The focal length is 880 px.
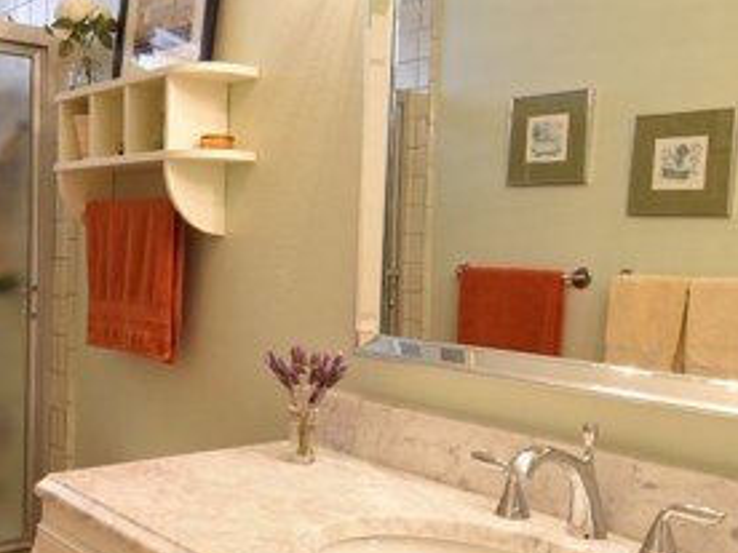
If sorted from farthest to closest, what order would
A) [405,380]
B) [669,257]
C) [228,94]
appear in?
[228,94] → [405,380] → [669,257]

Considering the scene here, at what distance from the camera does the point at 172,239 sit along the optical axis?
1853mm

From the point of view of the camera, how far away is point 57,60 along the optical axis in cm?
241

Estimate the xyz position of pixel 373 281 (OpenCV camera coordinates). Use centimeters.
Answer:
(0, 1, 153)

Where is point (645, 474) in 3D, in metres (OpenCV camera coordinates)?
(0.33, 0.24, 1.14)

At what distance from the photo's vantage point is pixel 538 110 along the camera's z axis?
131 centimetres

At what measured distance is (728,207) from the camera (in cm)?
112

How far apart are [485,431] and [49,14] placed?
1.85 meters

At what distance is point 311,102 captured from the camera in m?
1.65

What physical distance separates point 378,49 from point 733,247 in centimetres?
67

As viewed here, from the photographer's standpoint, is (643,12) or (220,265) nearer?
(643,12)

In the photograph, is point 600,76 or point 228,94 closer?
point 600,76

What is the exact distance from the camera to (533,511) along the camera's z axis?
1235 millimetres

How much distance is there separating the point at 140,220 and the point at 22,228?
26.3 inches

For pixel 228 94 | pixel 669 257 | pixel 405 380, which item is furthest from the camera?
pixel 228 94

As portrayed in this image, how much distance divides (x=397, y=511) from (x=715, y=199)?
548mm

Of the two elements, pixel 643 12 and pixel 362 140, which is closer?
pixel 643 12

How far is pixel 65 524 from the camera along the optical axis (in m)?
1.14

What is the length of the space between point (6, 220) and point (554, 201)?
165 centimetres

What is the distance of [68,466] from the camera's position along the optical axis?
2.34 m

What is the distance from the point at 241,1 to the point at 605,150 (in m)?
0.89

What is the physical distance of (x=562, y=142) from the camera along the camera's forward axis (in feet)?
4.21

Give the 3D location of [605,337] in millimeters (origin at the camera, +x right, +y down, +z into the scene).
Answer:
(302, 83, 1233)
